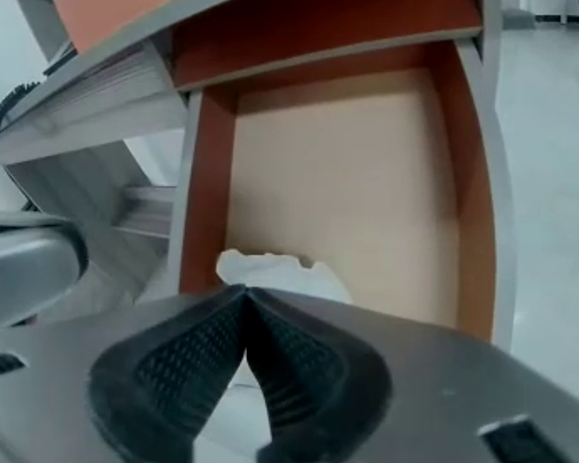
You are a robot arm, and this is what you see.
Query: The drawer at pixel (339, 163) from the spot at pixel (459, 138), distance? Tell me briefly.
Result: 0.084 m
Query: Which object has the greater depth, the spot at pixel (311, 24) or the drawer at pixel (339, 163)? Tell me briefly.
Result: The drawer at pixel (339, 163) is the more distant one.
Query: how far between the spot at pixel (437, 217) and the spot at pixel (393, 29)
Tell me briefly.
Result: My estimate is 0.123 m.
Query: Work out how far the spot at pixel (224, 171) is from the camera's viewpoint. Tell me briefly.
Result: About 0.202 m from the camera.
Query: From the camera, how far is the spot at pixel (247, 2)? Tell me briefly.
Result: Estimated at 0.114 m.
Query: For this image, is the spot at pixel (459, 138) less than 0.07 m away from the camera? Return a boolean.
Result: False
